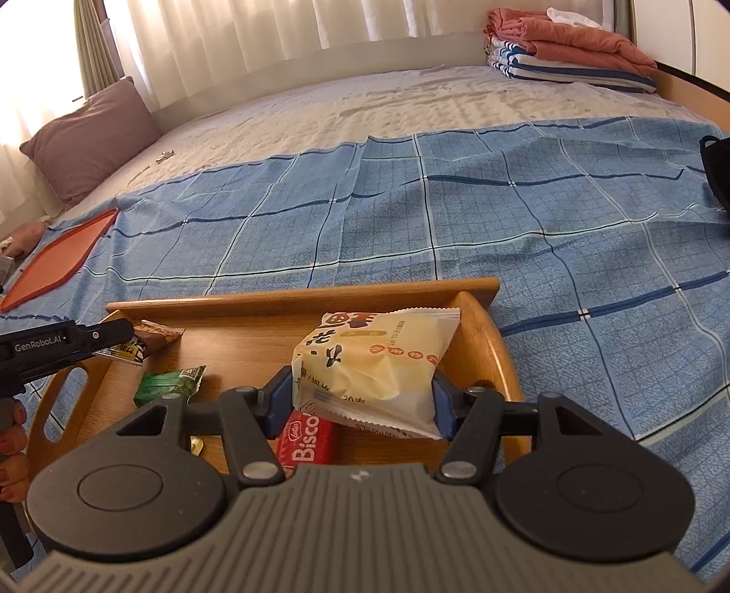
The spot at pixel (138, 210) lies at a distance from the yellow-white bun packet at (379, 361) of about 613 mm.
The range from the camera to the spot at pixel (200, 97) is 1233 mm.
Seen from the camera, the yellow-white bun packet at (379, 361) lies at a depth of 127 mm.
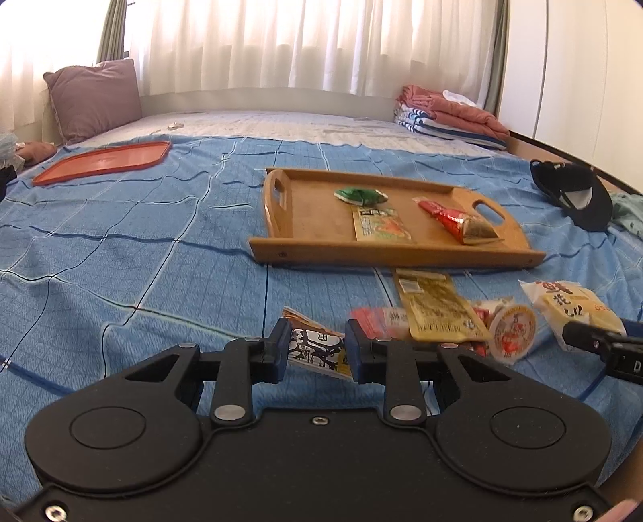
The flat orange packet at (382, 227) lies at a distance from the blue bedspread at (121, 249) of about 294 mm.
The range from the camera to the green packet at (360, 195) is 410 mm.
Seen from the camera, the flat orange packet at (382, 227) lies at a depth of 338 mm.
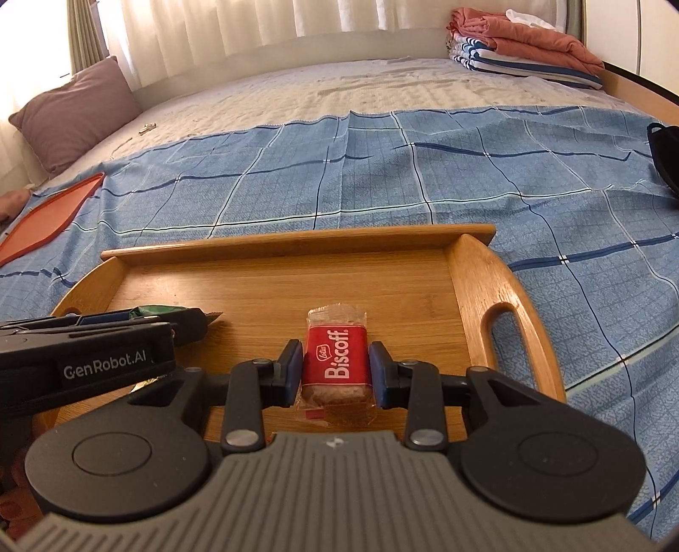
The red Biscoff biscuit pack at (338, 359) lies at a distance from the tray at (297, 246) of about 127 mm.
The range from the camera to the tray at (297, 246) is 242 mm.
Seen from the camera, the red Biscoff biscuit pack at (338, 359) lies at a depth of 133 mm.
